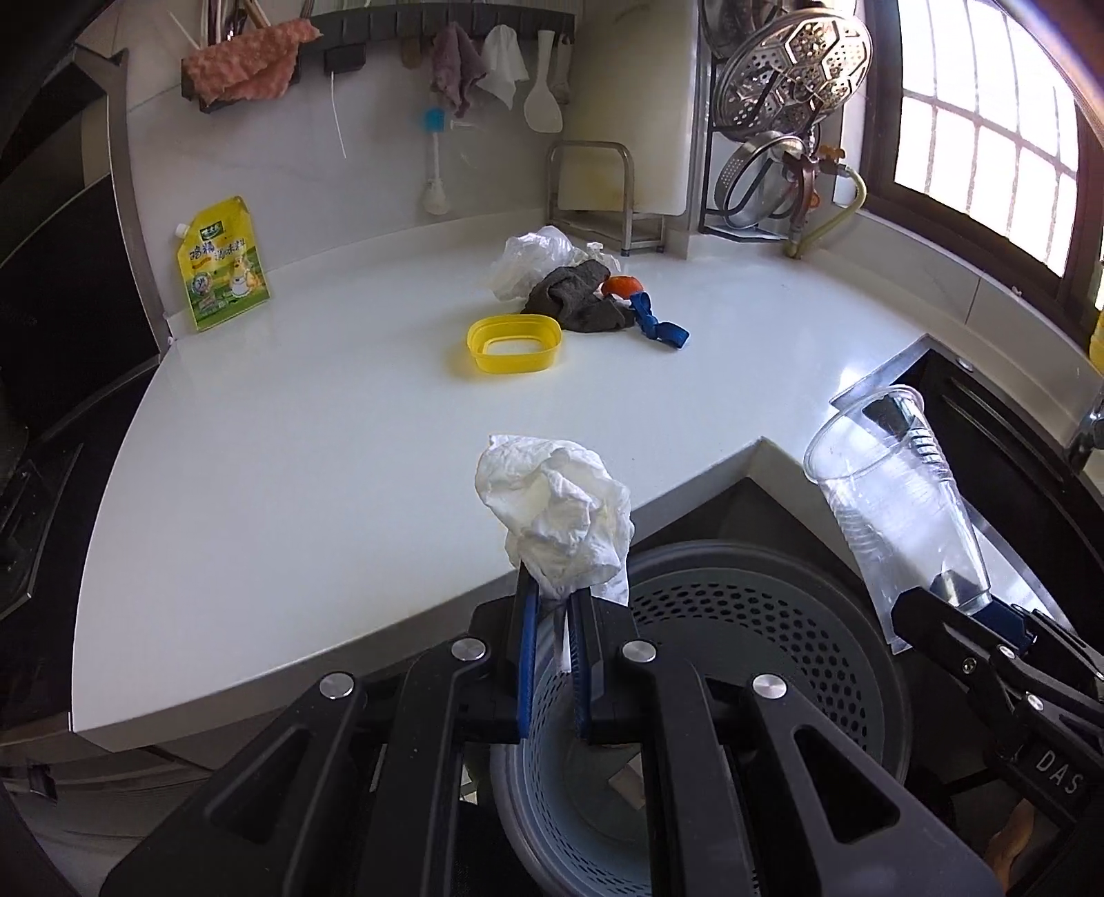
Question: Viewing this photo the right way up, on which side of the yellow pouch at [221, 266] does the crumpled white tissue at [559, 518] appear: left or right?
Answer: Right.

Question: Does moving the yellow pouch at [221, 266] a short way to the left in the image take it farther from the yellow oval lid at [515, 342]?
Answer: Yes.

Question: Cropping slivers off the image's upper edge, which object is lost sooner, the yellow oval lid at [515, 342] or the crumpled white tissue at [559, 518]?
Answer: The yellow oval lid.

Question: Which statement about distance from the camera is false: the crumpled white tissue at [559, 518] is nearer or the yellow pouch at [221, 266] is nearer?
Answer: The yellow pouch is nearer.

